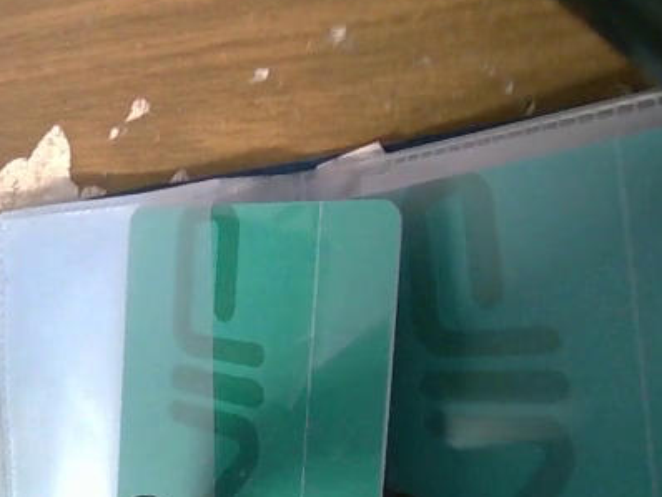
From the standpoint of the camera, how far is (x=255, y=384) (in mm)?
95

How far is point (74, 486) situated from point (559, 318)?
0.291 feet

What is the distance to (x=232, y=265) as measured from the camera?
0.10m

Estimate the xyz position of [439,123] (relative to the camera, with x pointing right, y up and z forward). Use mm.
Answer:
(16, 19, 104)

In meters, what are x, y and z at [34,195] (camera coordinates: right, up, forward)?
(-0.065, 0.012, 0.138)

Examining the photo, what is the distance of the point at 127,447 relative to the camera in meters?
0.11

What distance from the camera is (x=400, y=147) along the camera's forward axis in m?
0.11

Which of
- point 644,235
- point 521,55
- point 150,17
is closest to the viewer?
point 644,235

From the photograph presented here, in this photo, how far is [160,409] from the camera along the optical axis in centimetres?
10.3

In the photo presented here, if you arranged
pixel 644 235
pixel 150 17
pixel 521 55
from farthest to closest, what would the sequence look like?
1. pixel 150 17
2. pixel 521 55
3. pixel 644 235

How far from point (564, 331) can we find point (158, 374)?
62mm

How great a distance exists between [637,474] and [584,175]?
0.04 meters

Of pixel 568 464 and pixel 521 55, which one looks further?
pixel 521 55

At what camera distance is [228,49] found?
12.0cm

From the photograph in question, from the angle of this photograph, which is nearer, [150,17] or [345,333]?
[345,333]

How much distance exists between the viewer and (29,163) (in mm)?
140

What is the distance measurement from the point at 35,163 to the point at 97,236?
0.04 meters

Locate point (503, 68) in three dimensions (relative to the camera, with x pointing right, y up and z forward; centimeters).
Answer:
(2.5, 2.6, 10.0)

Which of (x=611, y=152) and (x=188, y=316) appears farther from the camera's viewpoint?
(x=188, y=316)

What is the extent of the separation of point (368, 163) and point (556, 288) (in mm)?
38

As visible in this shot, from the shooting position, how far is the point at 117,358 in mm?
109

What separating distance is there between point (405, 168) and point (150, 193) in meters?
0.05

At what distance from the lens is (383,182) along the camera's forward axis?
0.10 metres
